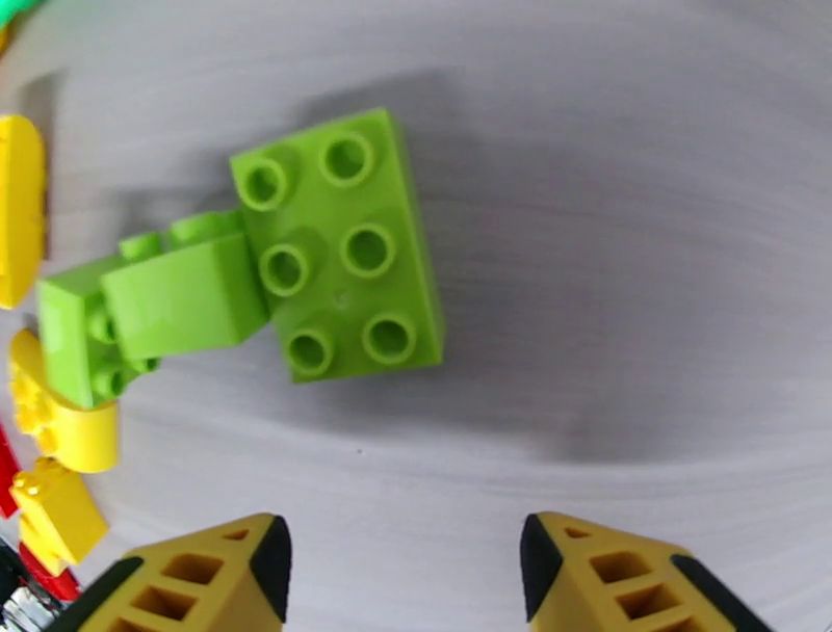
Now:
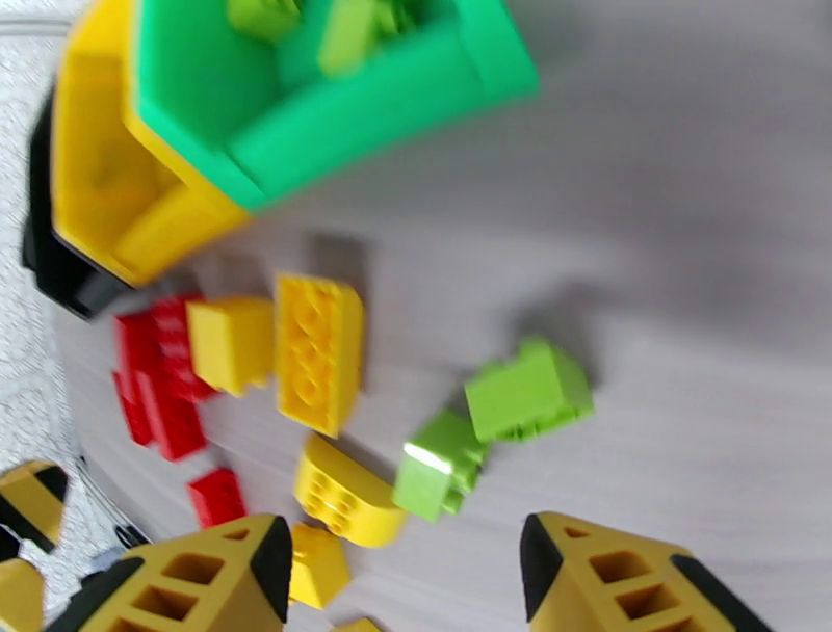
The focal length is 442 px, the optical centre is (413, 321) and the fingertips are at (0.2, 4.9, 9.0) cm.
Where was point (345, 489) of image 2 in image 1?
[39, 386]
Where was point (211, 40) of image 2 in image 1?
out of view
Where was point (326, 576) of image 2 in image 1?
[69, 520]
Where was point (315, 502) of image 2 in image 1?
[23, 413]
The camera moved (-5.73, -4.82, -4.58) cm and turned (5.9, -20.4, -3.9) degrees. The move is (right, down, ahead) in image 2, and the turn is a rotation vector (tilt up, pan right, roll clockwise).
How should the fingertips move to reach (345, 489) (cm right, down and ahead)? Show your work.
Match in image 1: (39, 386)
Lens distortion: too large to triangulate
Depth ≈ 18.7 cm
Right of the camera ≈ -3.1 cm
Down from the camera ≈ 7.6 cm
Offset = (right, down, depth) - fingertips = (-3.1, 7.6, 18.7) - (0.2, 4.9, 9.0) = (-3.3, 2.7, 9.7) cm
Would the fingertips close on that exact spot? no
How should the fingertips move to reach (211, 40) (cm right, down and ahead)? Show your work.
Match in image 1: out of view, so can't triangulate
Depth ≈ 13.8 cm
Right of the camera ≈ -8.5 cm
Down from the camera ≈ -11.8 cm
Offset = (right, down, depth) - fingertips = (-8.5, -11.8, 13.8) - (0.2, 4.9, 9.0) = (-8.7, -16.7, 4.8) cm
Would the fingertips close on that exact spot? no
